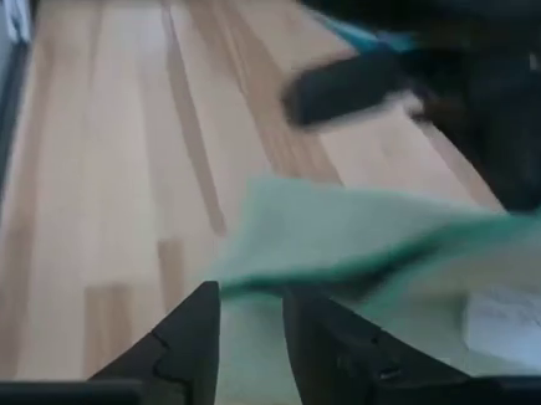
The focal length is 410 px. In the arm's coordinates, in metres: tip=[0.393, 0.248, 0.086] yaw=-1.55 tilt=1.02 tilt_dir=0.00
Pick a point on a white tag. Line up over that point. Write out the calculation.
White tag: at (527, 328)
Spot straight below the gripper: (226, 402)
Offset right in the picture ≈ 0.165 m
Offset up in the picture ≈ 0.040 m
Picture right, in the arm's axes = (cos(yaw), sin(yaw)) = (cos(-1.55), sin(-1.55)) = (0.021, -1.000)
Picture up, in the arm's axes = (-sin(yaw), cos(yaw)) = (1.000, 0.021)
Move = offset right × picture right + offset up × picture up = 0.165 × (0.021, -1.000) + 0.040 × (1.000, 0.021) = (0.043, -0.164) m
Target = tip + move = (0.393, 0.248) + (0.043, -0.164) = (0.436, 0.084) m
Distance to move = √(0.043² + (-0.164)²) = 0.170 m
Already lined up (within 0.02 m)? 0.170 ≥ 0.02, so no
